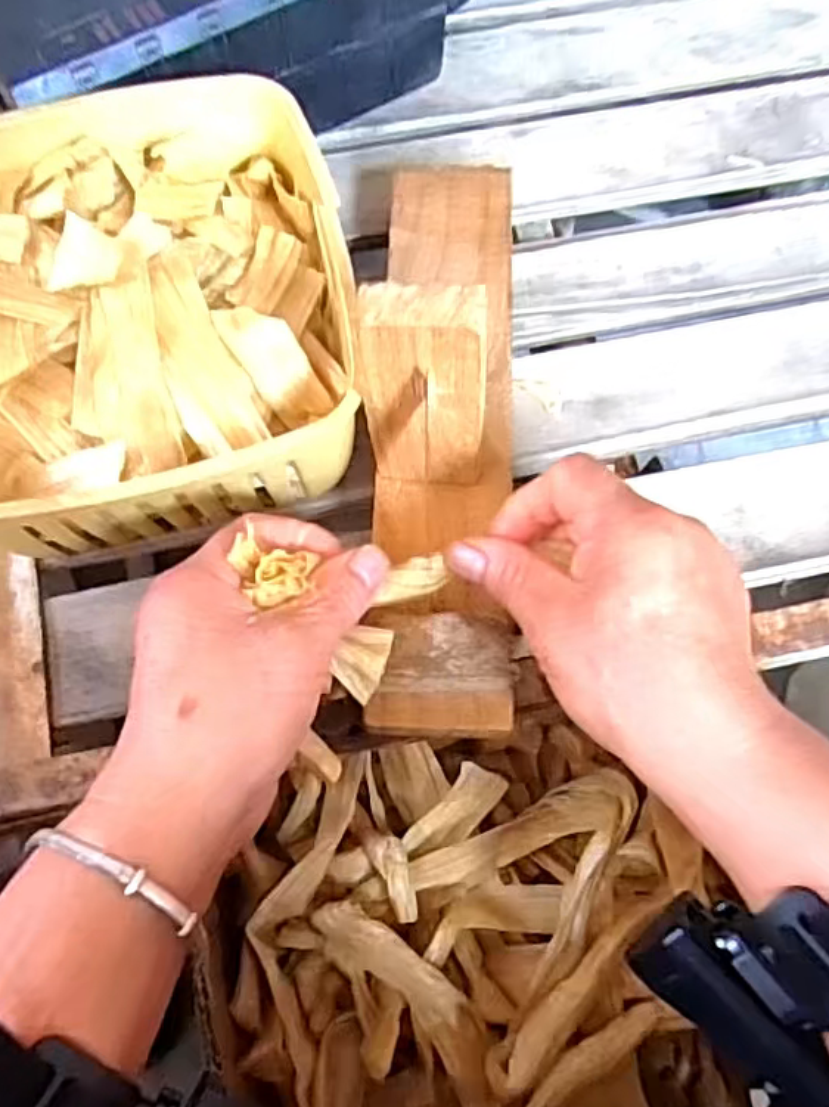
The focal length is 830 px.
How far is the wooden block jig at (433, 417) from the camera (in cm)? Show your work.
Opposite edges: (433, 168), (433, 737)
Actual size ≈ 22.4 cm
Apparent size = 737 − 168 = 569 px
Depth = focal length × actual size / apparent size = 830 × 22.4 / 569 = 32.7 cm
